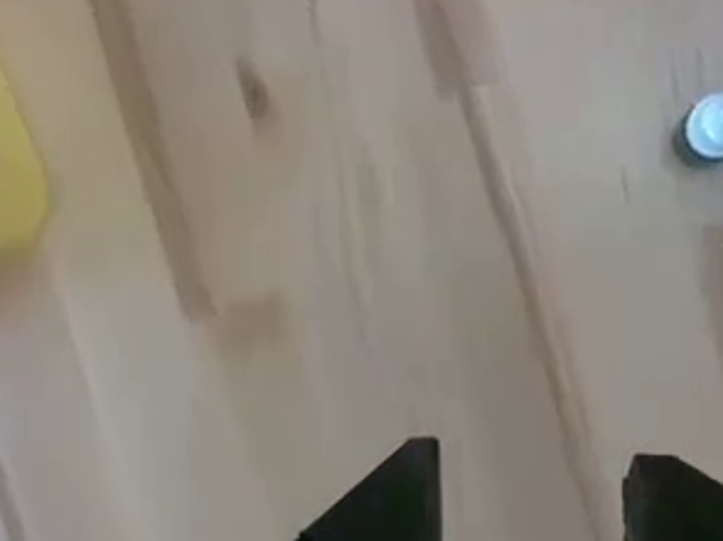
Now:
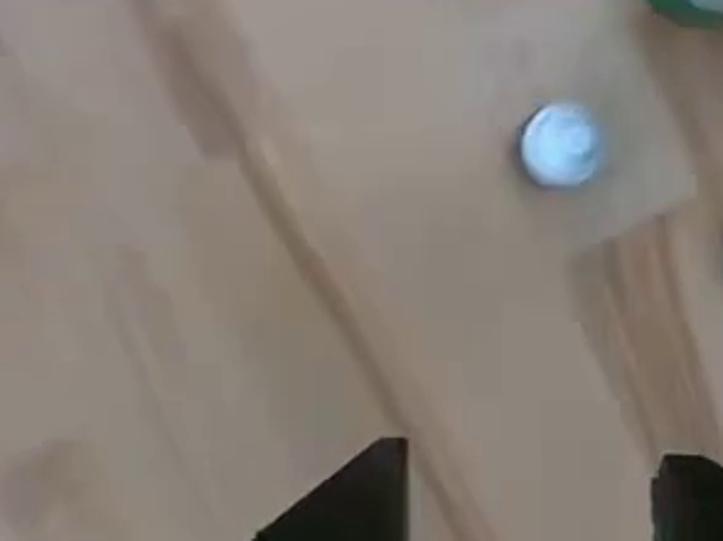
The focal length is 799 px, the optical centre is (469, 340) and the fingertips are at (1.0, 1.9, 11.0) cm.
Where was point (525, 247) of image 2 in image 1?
[670, 218]
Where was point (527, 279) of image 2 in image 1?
[666, 240]
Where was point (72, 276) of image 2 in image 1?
[318, 170]
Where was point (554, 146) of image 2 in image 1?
[710, 122]
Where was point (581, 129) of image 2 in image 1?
out of view
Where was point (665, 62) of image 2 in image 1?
out of view
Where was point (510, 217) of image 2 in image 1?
[662, 188]
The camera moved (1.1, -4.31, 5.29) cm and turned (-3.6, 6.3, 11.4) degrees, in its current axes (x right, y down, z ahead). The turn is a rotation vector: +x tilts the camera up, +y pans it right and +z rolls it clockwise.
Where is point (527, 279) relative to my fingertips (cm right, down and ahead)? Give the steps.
In image 1: (666, 240)
Lens distortion: small
Corrected for the turn = (666, 240) rotated by (3.6, -6.3, -11.4) degrees = (549, 163)
Shift in y = 163 - 279 = -116 px
Pixels from centre = 163 - 340 = -177 px
Depth = (focal length * move down - pixels from centre * move ahead) / shift = (799 * (-4.31) - (-177) * 5.29) / (-116) = (-3443.69 - (-936.33)) / (-116) = -2507.36 / (-116) = 21.6 cm
Right of the camera = (x - centre x) * depth / focal length = (527 - 469) * 21.6 / 799 = 1.6 cm
Down from the camera = (y - centre y) * depth / focal length = (279 - 340) * 21.6 / 799 = -1.6 cm
Offset = (right, down, depth) - fingertips = (1.6, -1.6, 21.6) - (1.0, 1.9, 11.0) = (0.6, -3.5, 10.6) cm
Between the fingers? no
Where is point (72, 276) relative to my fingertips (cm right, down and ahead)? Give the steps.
In image 1: (318, 170)
Lens distortion: small
Corrected for the turn = (318, 170) rotated by (3.6, -6.3, -11.4) degrees = (185, 155)
Shift in y = 155 - 276 = -121 px
Pixels from centre = 155 - 340 = -185 px
Depth = (focal length * move down - pixels from centre * move ahead) / shift = (799 * (-4.31) - (-185) * 5.29) / (-121) = (-3443.69 - (-978.65)) / (-121) = -2465.04 / (-121) = 20.4 cm
Right of the camera = (x - centre x) * depth / focal length = (72 - 469) * 20.4 / 799 = -10.1 cm
Down from the camera = (y - centre y) * depth / focal length = (276 - 340) * 20.4 / 799 = -1.6 cm
Offset = (right, down, depth) - fingertips = (-10.1, -1.6, 20.4) - (1.0, 1.9, 11.0) = (-11.1, -3.5, 9.4) cm
Between the fingers? no
